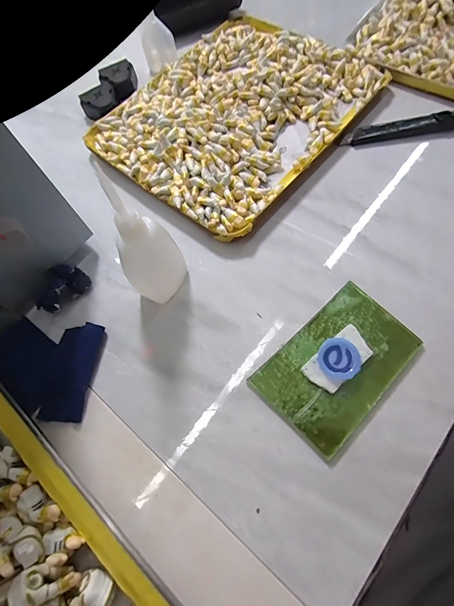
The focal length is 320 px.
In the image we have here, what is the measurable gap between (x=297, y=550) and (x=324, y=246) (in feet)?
0.66

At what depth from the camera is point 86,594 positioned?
0.17m

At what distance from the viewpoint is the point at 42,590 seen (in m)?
0.16

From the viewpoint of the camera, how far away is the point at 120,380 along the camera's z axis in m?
0.23

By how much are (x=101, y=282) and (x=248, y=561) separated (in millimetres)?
215

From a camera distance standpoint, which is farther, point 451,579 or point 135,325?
point 451,579

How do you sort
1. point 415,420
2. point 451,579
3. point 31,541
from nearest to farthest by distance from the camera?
point 31,541, point 415,420, point 451,579

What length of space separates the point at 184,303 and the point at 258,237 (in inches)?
3.23

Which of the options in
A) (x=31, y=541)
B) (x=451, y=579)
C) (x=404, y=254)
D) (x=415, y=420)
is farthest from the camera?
(x=451, y=579)

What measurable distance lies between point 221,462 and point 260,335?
87 millimetres

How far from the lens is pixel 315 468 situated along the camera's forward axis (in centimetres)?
19.5

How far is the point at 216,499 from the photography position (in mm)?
194

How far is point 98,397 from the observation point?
0.23 metres

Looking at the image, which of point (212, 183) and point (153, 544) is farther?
point (212, 183)

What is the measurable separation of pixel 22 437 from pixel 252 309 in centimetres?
17.3

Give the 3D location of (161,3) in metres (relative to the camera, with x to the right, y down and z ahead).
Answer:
(-0.077, -0.351, 0.372)

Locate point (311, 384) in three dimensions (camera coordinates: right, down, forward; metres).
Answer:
(0.056, 0.054, 0.211)

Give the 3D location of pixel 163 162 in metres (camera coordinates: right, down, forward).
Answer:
(-0.056, -0.125, 0.283)

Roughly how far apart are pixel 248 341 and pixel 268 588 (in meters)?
0.14

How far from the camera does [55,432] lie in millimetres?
217

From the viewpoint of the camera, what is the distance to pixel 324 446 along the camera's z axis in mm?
197

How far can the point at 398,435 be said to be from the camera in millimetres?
197

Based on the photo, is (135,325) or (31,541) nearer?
(31,541)
